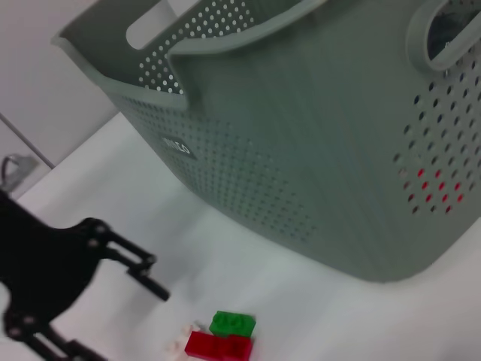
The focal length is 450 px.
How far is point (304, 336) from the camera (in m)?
0.31
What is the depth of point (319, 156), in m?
0.22
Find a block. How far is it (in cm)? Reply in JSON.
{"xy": [224, 335], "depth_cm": 32.9}
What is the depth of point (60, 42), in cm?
39.5
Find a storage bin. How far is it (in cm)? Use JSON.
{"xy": [301, 151], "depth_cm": 22.1}
